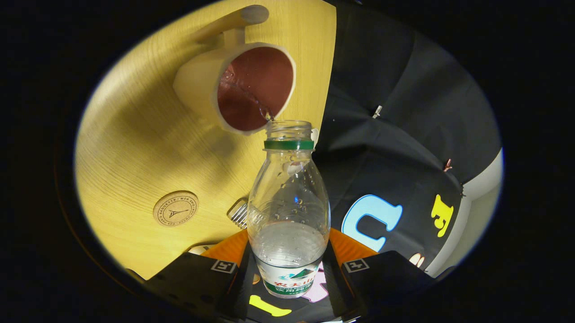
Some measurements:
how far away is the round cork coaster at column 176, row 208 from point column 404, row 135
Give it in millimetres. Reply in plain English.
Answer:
Close to 1188mm.
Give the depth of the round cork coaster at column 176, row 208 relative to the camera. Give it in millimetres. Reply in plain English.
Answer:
I'd say 226mm.
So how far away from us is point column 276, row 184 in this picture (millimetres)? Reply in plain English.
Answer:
I'd say 90mm.
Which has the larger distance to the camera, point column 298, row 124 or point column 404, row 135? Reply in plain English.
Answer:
Point column 404, row 135.
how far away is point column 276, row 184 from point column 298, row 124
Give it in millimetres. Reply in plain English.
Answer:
About 45mm.
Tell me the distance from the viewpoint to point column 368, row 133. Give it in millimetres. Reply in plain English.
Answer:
It's about 824mm away.
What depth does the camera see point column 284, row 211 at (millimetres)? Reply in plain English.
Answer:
About 88mm.
